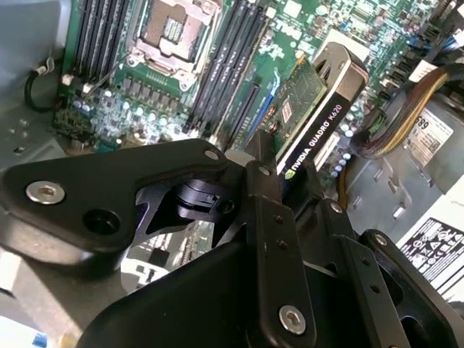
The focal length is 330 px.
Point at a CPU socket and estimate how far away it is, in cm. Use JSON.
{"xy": [172, 33], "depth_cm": 31.9}
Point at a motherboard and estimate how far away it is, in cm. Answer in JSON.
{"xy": [179, 54], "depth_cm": 32.9}
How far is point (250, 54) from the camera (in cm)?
33.0
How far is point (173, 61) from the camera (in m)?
0.330
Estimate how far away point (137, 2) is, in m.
0.306
